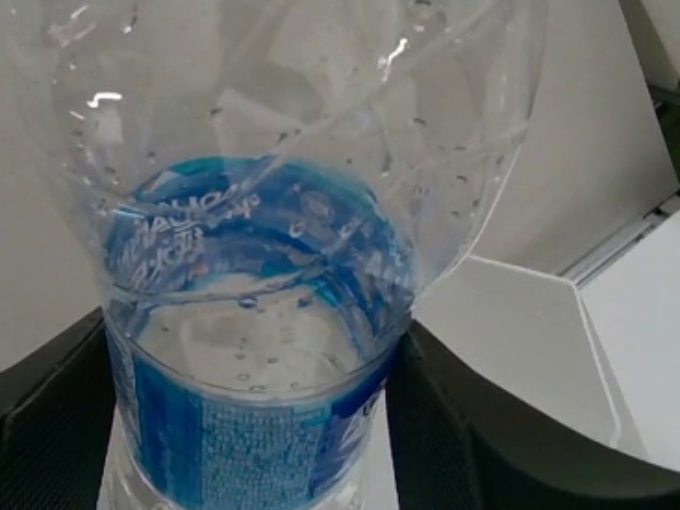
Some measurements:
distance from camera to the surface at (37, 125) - 52.5 centimeters
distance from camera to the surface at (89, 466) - 12.0 centimeters
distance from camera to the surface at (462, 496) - 8.8 centimeters
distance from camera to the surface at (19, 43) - 49.3 centimeters
